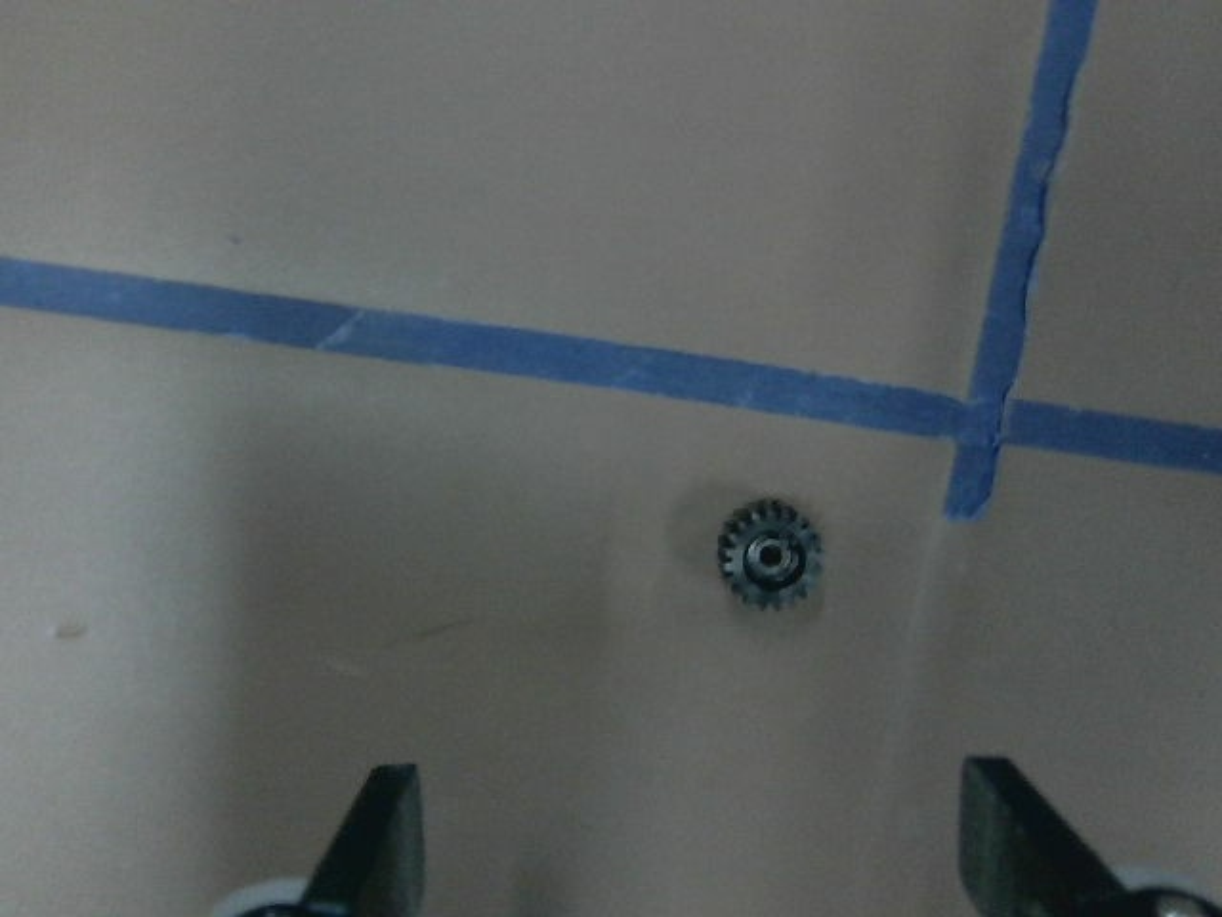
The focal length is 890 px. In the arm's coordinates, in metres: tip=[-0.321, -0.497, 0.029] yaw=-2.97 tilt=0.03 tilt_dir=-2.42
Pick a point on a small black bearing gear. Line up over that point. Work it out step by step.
Small black bearing gear: at (770, 553)
Going straight down, the gripper lands at: (667, 699)
Error right in the picture ~ 0.023 m
Error up in the picture ~ 0.034 m
Picture right, in the arm's axes = (cos(yaw), sin(yaw)) = (cos(-2.97), sin(-2.97)) = (-0.985, -0.171)
Picture up, in the arm's axes = (-sin(yaw), cos(yaw)) = (0.171, -0.985)
Move = error right * picture right + error up * picture up = 0.023 * (-0.985, -0.171) + 0.034 * (0.171, -0.985) = (-0.017, -0.037) m
Goal = tip + move = (-0.321, -0.497) + (-0.017, -0.037) = (-0.338, -0.534) m
Length of the move = sqrt((-0.017)**2 + (-0.037)**2) = 0.041 m
Lined up before moving (within 0.02 m)? 0.041 >= 0.02, so no
